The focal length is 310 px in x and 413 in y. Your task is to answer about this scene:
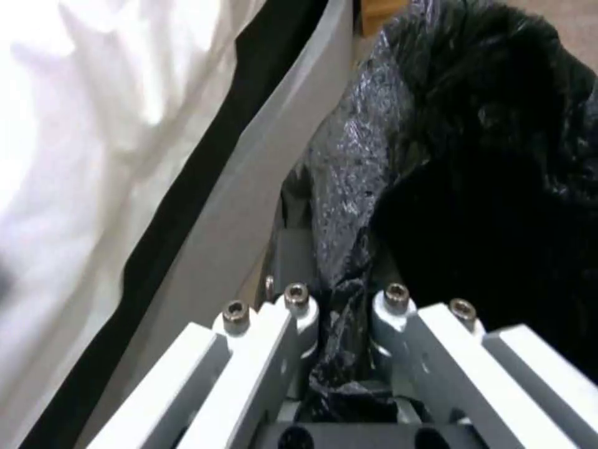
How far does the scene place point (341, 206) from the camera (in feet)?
0.343

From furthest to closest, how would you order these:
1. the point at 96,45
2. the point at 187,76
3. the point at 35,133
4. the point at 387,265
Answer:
the point at 187,76 → the point at 96,45 → the point at 35,133 → the point at 387,265

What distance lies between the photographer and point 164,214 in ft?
1.398

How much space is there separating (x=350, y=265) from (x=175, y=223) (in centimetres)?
41.0

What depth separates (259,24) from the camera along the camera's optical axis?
0.582 meters

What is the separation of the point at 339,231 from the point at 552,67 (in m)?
0.107

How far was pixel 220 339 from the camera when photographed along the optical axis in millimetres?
83

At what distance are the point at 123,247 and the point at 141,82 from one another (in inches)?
5.11

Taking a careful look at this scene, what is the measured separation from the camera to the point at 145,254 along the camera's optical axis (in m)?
0.403

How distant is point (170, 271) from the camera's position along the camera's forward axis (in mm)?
469

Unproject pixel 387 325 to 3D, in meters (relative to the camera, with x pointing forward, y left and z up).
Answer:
(0.087, -0.026, -0.022)

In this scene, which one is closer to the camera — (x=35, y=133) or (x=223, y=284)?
(x=35, y=133)

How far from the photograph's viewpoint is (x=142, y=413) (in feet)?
0.207

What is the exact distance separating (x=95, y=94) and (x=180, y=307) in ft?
1.003

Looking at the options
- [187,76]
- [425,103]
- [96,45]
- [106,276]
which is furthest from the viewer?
[187,76]

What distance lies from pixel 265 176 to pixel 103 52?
37.8 centimetres

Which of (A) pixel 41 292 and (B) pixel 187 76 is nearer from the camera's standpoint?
(A) pixel 41 292

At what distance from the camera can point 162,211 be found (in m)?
0.421

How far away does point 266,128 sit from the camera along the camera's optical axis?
2.001ft

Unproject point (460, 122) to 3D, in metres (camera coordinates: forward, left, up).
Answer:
(0.142, -0.075, 0.035)

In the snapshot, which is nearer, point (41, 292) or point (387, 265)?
point (387, 265)

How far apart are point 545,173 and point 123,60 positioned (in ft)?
1.064

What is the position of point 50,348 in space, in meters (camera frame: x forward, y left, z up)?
(0.258, 0.213, -0.081)
